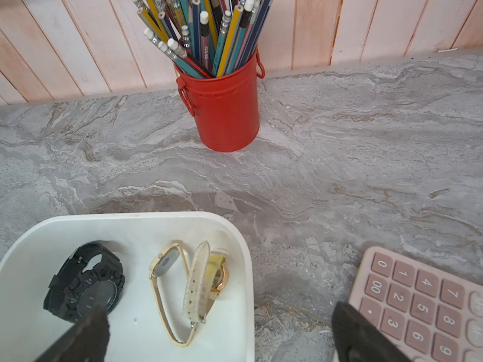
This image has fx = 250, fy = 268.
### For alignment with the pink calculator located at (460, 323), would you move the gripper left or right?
right

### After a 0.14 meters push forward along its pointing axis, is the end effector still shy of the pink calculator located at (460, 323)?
no

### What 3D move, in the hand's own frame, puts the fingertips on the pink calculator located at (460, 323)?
0.186 meters right; 0.096 meters down; 0.066 meters forward

